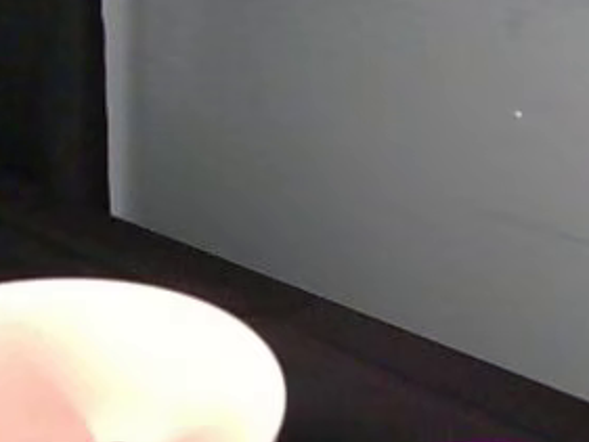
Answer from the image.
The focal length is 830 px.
(1) At what distance from the camera does the point at (181, 288) appear? Reply in plain English.
Solution: That's 45.2 cm.
(2) Estimate the camera's range to the point at (198, 281). Reply in plain English.
Solution: The depth is 45.9 cm.
(3) Say the depth of the point at (418, 80). Reply in plain English.
Solution: The depth is 71.2 cm.
(4) i need the depth for the point at (181, 82)
Reply in plain English.
Solution: 86.8 cm or so.
(5) I want to know how far the point at (447, 128) is from the camera. Reply in plain English.
Solution: Approximately 70.9 cm.
(6) What is the depth value of the point at (468, 241)? Reply in plain English.
Solution: That's 73.1 cm.
